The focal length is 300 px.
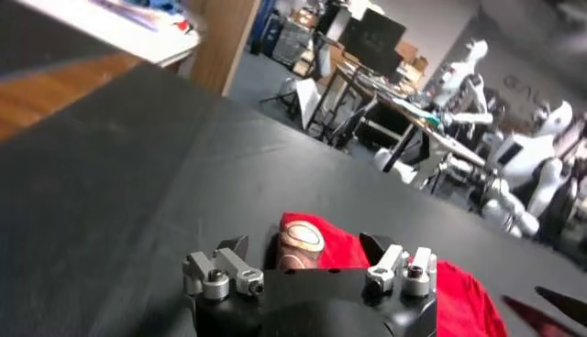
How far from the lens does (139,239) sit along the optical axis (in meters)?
0.23

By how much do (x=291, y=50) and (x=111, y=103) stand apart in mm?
6043

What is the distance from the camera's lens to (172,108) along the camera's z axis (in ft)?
1.44

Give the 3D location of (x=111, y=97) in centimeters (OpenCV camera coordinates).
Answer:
(-23.4, -9.2, 38.4)

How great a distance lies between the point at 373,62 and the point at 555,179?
126.4 centimetres

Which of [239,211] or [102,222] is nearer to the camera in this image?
[102,222]

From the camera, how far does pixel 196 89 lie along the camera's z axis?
1.779ft

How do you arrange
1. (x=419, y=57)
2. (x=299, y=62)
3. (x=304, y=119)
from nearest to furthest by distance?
(x=304, y=119) → (x=299, y=62) → (x=419, y=57)

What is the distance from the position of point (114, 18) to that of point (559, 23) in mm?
8059

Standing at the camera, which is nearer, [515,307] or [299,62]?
[515,307]

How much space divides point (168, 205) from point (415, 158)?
3.01m

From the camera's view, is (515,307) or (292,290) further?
(515,307)

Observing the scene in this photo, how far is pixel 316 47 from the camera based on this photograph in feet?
11.93

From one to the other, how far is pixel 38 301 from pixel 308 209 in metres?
0.28

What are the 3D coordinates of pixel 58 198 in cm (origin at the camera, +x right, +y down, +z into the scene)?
(-18.0, 2.2, 22.8)

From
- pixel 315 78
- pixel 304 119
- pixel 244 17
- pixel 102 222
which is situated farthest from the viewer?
pixel 315 78

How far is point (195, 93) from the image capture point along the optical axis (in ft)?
1.72

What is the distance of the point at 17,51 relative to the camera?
36.7 cm

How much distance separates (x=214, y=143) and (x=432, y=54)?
7684mm

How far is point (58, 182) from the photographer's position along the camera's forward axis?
24.0cm

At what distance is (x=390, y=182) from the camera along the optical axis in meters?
0.62

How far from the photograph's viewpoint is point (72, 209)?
22.7cm

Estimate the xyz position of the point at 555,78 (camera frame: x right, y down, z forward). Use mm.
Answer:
(5324, -1855, 6072)
